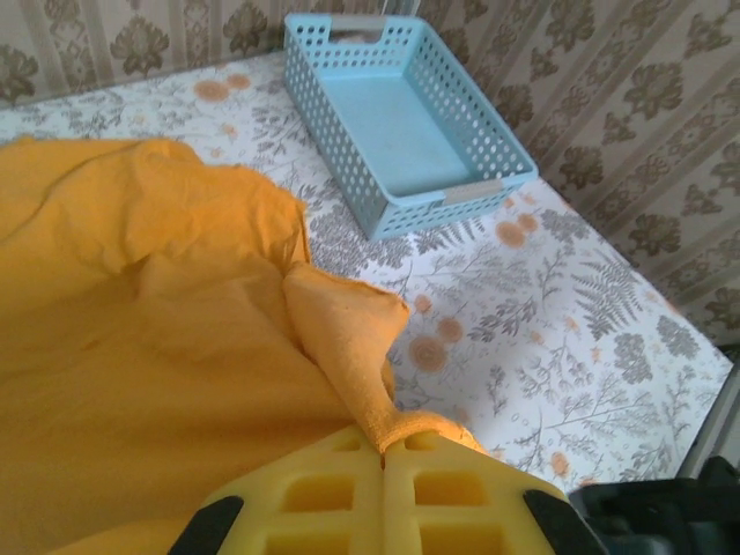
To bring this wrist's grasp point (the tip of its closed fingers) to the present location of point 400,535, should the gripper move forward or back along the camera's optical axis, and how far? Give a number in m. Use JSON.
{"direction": "back", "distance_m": 0.039}

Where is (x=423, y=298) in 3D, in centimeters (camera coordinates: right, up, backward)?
(5.3, -2.2, -48.0)

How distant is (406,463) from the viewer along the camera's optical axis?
72 mm

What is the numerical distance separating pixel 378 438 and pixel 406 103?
628mm

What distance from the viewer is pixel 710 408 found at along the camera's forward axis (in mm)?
522

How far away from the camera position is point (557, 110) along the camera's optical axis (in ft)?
2.129

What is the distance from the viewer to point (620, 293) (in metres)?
0.576

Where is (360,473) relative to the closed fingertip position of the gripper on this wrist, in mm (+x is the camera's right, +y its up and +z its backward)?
(-4, 4, 24)

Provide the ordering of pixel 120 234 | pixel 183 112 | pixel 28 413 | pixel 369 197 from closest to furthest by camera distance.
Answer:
pixel 28 413
pixel 120 234
pixel 369 197
pixel 183 112

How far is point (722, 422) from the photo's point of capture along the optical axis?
20.28 inches

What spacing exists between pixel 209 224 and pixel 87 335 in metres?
0.137

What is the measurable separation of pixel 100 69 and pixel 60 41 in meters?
0.049

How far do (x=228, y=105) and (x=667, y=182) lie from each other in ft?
1.869

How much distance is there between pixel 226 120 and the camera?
52.6 cm

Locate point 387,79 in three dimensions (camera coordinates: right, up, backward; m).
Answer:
(0.020, 0.292, -0.658)

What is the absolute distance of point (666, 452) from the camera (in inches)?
18.57

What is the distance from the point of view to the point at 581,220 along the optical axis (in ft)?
2.066

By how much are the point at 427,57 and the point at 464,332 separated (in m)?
0.396

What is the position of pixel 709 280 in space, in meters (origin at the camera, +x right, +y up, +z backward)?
(0.456, -0.003, -0.606)

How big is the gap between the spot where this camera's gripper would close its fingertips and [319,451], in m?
0.020

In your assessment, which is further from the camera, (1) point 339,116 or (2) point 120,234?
(1) point 339,116

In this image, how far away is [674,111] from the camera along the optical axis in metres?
0.547

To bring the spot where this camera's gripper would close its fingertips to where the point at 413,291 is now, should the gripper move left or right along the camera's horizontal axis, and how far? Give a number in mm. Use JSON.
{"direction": "right", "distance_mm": 40}

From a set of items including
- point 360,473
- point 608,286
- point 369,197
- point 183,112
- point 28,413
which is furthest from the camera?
point 608,286

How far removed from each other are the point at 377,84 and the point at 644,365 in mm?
505

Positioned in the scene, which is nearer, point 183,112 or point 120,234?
point 120,234

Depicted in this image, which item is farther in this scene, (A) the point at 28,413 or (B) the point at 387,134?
(B) the point at 387,134
